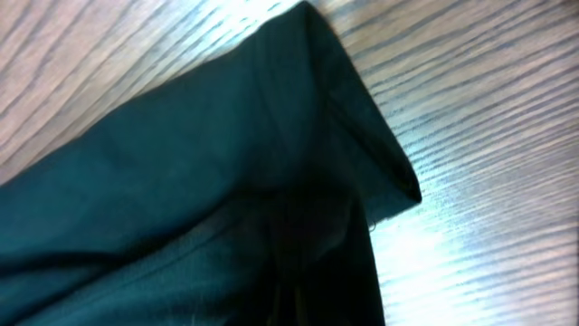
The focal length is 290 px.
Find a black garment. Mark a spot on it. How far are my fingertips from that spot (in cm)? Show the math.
Where the fingertips would meet: at (286, 269), depth ≈ 9.5 cm
Black garment: at (200, 208), depth ≈ 17.3 cm
Ahead = object depth - fingertip depth = 17.3 - 9.5 = 7.8 cm
Right of the fingertips ≈ -5.1 cm
Down from the fingertips ≈ -0.7 cm
Straight-line distance = sqrt(ahead^2 + right^2 + down^2) = sqrt(7.8^2 + (-5.1)^2 + (-0.7)^2) = 9.3 cm
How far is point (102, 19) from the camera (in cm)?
13.3
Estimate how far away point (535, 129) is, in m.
0.135
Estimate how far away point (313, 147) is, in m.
0.147
